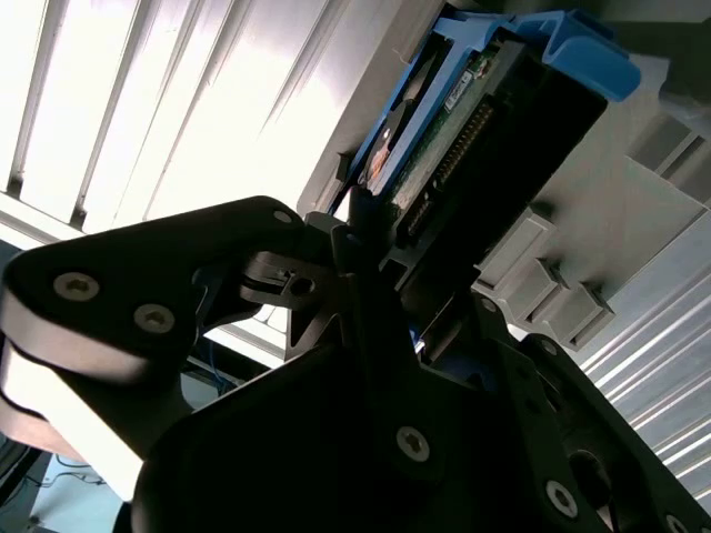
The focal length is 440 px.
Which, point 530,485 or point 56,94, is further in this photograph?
point 56,94

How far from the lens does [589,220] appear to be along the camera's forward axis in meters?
0.258

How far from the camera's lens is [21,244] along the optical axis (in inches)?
11.35

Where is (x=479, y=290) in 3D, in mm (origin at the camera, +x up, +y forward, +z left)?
(-16, 271, -77)

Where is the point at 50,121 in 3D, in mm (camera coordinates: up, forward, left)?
(81, 248, 173)

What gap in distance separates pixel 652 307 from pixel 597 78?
0.270 m

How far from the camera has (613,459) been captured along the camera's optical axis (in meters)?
0.092

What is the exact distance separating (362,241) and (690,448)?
15.86 inches

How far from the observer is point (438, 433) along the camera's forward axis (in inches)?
2.77

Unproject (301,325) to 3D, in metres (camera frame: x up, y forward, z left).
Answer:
(-0.017, 0.122, 0.015)

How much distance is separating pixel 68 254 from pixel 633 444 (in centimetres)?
12.0

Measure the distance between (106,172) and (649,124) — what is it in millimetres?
307

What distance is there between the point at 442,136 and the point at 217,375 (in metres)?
1.172

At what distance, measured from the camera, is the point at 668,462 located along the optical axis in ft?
1.232

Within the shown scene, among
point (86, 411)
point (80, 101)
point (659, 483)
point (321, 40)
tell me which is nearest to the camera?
point (86, 411)

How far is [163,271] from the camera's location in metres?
0.082

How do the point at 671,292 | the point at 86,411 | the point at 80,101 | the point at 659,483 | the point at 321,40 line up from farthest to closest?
the point at 671,292
the point at 80,101
the point at 321,40
the point at 659,483
the point at 86,411

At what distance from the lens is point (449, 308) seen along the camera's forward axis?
12.2 cm

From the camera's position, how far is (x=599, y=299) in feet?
0.903

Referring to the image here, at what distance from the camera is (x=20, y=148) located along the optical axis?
0.843 ft

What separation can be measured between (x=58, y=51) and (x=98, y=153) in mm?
55

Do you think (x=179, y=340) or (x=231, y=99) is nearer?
(x=179, y=340)

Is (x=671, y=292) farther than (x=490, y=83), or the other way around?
(x=671, y=292)
